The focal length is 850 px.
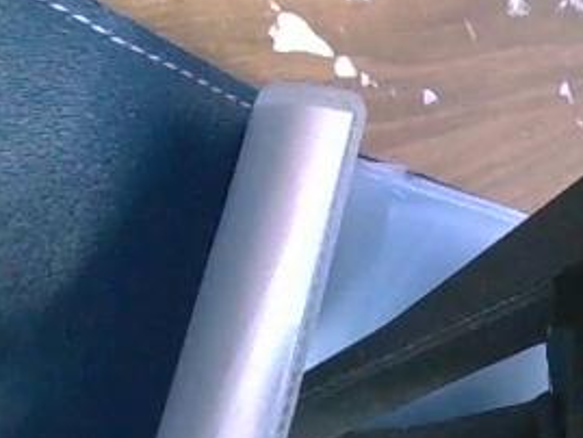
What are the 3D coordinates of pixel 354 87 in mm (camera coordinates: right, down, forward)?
(13, -25, 168)

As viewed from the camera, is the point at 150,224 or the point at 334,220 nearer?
the point at 334,220

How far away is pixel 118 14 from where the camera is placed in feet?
0.430

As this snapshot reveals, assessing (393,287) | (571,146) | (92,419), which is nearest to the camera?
(92,419)

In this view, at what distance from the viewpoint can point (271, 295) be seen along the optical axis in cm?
10.6

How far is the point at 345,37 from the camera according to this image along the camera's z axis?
0.167 metres

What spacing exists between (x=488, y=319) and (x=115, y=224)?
0.189ft

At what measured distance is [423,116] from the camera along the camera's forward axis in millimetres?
179

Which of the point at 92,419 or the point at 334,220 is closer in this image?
the point at 334,220

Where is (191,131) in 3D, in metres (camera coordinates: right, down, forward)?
(-0.015, -0.014, 0.140)

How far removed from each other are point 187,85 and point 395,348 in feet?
0.172

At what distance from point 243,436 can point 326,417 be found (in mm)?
30

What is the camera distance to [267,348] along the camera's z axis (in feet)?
0.349

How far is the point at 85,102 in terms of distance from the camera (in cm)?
12.7

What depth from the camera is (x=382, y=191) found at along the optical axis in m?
0.155

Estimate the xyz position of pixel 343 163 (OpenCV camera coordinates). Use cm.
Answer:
(0.7, -0.7, 11.0)

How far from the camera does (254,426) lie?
10.7 centimetres

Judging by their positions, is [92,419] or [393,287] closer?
[92,419]

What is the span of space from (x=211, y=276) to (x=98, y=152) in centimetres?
3.1

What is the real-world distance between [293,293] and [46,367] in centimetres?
4.2

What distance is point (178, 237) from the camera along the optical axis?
0.139 metres

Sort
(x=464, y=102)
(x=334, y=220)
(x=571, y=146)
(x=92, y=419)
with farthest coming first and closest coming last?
(x=571, y=146), (x=464, y=102), (x=92, y=419), (x=334, y=220)
